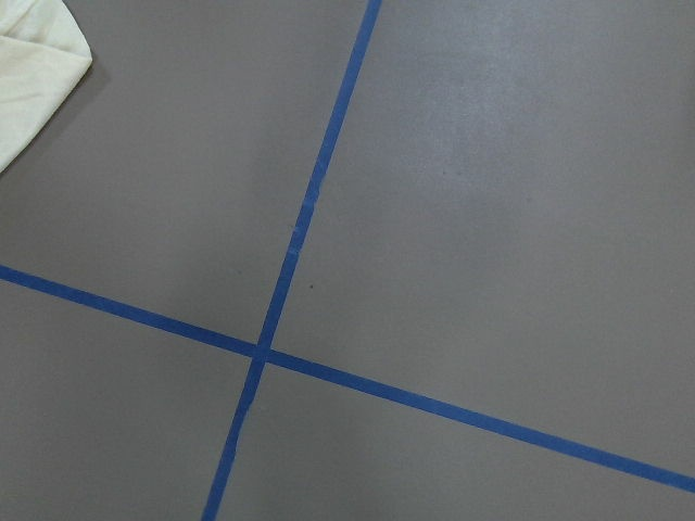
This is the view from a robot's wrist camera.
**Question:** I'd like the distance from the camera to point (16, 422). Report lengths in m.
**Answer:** Its depth is about 0.365 meters.

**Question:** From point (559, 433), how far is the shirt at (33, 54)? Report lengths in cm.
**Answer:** I'd say 48.6 centimeters.

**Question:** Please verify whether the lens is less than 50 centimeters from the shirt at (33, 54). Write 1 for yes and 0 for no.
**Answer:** 1

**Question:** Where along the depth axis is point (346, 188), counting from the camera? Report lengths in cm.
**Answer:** The depth is 37.6 centimeters.

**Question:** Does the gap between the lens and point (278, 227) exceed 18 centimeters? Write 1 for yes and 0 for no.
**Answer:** 1

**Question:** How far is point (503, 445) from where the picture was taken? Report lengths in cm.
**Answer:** I'd estimate 35.7 centimeters.

